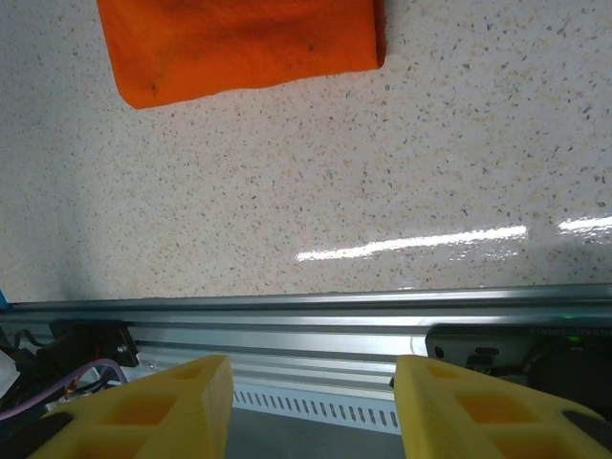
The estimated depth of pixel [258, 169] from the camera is 32.5 cm.
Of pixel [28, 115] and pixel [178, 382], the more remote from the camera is pixel [28, 115].
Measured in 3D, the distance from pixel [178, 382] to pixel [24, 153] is 55.4 cm.
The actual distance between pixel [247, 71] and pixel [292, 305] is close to 21.2 cm.
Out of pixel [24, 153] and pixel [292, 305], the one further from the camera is pixel [24, 153].
